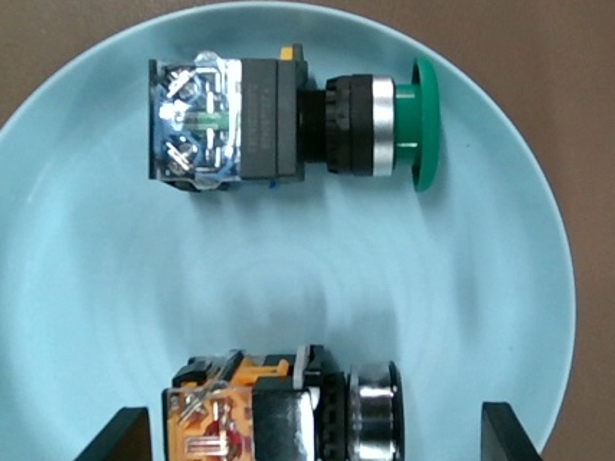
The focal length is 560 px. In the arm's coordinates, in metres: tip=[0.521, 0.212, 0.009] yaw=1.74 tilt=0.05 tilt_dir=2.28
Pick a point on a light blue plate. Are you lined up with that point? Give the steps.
Light blue plate: at (64, 284)
Where the gripper would land: (319, 416)
Offset right in the picture ≈ -0.080 m
Offset up in the picture ≈ 0.038 m
Picture right, in the arm's axes = (cos(yaw), sin(yaw)) = (cos(1.74), sin(1.74)) = (-0.168, 0.986)
Picture up, in the arm's axes = (-sin(yaw), cos(yaw)) = (-0.986, -0.168)
Move = offset right × picture right + offset up × picture up = -0.080 × (-0.168, 0.986) + 0.038 × (-0.986, -0.168) = (-0.024, -0.085) m
New position = tip + move = (0.521, 0.212) + (-0.024, -0.085) = (0.497, 0.127) m
Distance to move = √((-0.024)² + (-0.085)²) = 0.088 m
Lined up (within 0.02 m)? 0.088 ≥ 0.02, so no
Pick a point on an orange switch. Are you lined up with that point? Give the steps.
Orange switch: at (270, 438)
Where the gripper would land: (319, 416)
Offset right in the picture ≈ -0.013 m
Offset up in the picture ≈ -0.001 m
Picture right, in the arm's axes = (cos(yaw), sin(yaw)) = (cos(1.74), sin(1.74)) = (-0.168, 0.986)
Picture up, in the arm's axes = (-sin(yaw), cos(yaw)) = (-0.986, -0.168)
Move = offset right × picture right + offset up × picture up = -0.013 × (-0.168, 0.986) + (-0.001) × (-0.986, -0.168) = (0.003, -0.013) m
New position = tip + move = (0.521, 0.212) + (0.003, -0.013) = (0.524, 0.199) m
Distance to move = √(0.003² + (-0.013)²) = 0.013 m
Lined up (within 0.02 m)? 0.013 < 0.02, so yes
